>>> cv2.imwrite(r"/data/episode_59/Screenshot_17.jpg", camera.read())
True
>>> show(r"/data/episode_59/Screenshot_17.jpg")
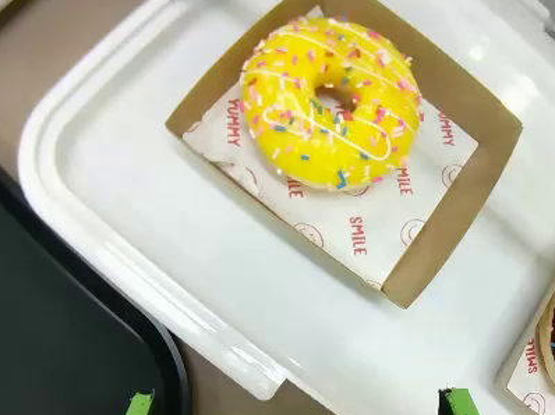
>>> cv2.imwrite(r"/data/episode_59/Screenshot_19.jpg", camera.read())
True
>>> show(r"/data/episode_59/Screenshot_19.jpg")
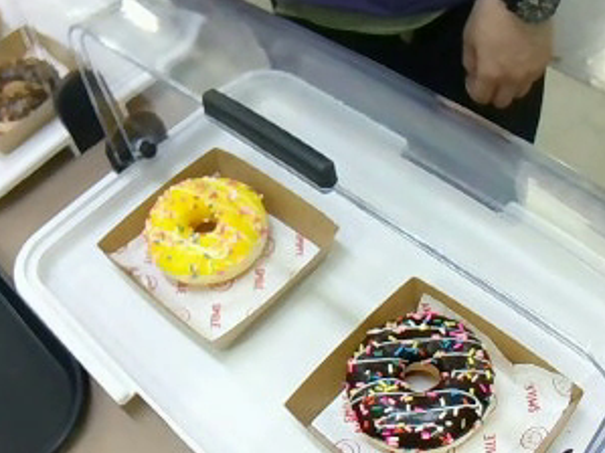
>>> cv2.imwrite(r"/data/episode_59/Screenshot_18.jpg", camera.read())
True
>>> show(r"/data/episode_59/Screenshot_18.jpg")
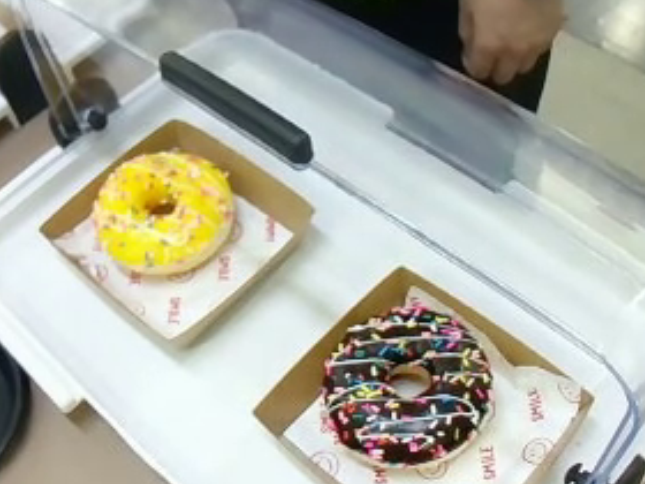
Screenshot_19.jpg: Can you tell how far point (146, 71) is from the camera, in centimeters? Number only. 56.1
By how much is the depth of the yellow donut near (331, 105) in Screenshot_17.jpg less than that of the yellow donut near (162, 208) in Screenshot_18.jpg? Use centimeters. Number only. 29.8
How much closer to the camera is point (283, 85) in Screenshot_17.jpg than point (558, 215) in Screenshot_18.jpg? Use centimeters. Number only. 29.0
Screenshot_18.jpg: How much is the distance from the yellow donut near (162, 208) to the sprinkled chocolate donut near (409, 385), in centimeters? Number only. 21.3
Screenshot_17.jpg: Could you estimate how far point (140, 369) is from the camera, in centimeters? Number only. 23.6
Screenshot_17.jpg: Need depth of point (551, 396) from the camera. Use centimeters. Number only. 24.0
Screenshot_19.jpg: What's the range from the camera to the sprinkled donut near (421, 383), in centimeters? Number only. 44.2
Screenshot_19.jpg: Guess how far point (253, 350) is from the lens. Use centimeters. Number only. 51.2
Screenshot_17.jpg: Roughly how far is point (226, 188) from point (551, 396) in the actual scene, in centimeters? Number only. 21.3
